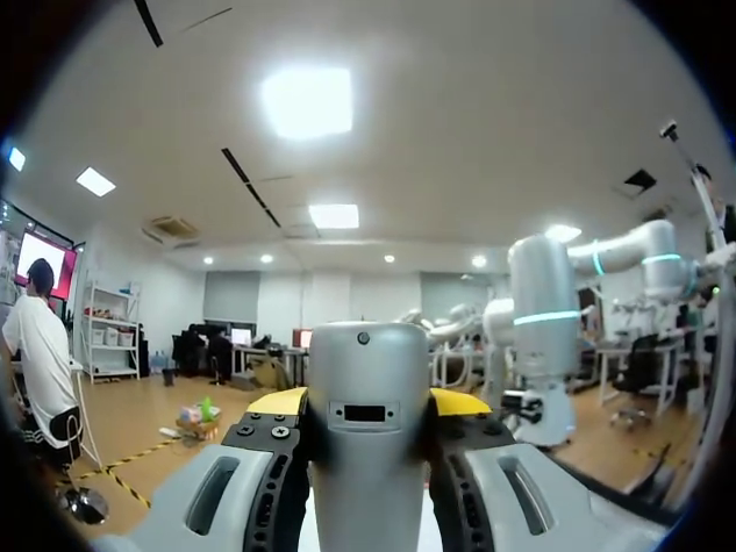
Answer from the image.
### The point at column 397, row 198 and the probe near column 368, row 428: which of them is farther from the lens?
point at column 397, row 198

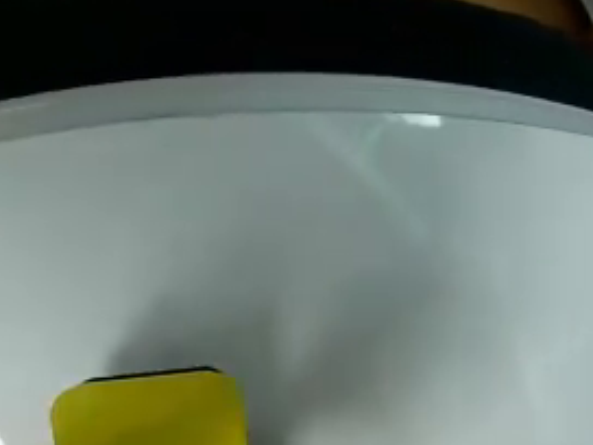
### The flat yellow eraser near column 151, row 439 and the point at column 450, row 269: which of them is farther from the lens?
point at column 450, row 269

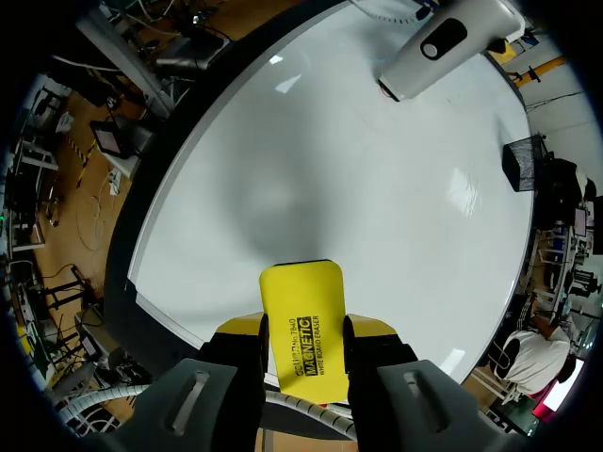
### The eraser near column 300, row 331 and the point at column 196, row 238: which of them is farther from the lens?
point at column 196, row 238

